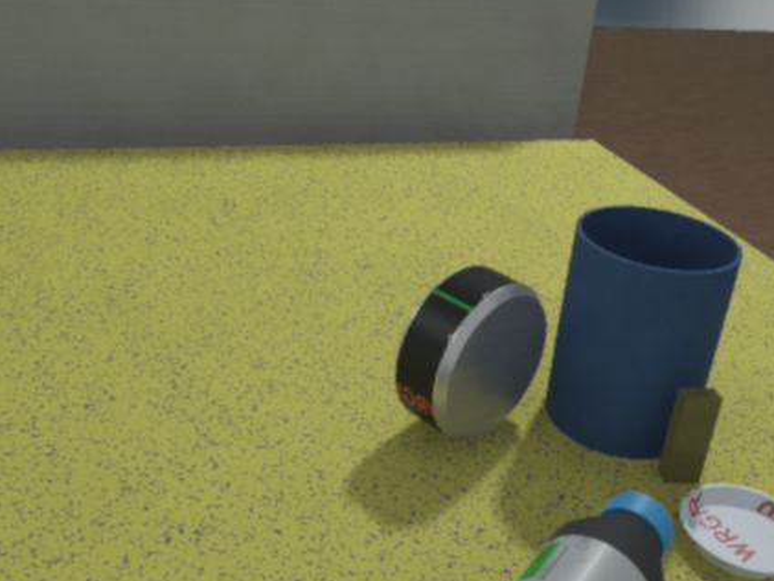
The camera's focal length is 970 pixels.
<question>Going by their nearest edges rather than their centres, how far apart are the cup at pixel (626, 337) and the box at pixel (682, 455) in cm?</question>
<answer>1.0</answer>
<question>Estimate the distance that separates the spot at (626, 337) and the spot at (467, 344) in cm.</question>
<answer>7.8</answer>
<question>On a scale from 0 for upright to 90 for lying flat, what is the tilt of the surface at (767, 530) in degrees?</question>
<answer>89</answer>
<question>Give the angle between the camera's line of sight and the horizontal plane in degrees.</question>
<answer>27</answer>
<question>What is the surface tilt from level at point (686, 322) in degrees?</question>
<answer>90</answer>
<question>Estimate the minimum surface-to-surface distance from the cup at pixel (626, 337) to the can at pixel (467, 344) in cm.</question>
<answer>0.6</answer>
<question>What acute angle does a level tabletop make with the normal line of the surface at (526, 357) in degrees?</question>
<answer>0</answer>
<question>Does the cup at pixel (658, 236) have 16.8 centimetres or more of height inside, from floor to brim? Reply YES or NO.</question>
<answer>NO.</answer>
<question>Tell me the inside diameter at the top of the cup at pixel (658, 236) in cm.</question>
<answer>7.8</answer>
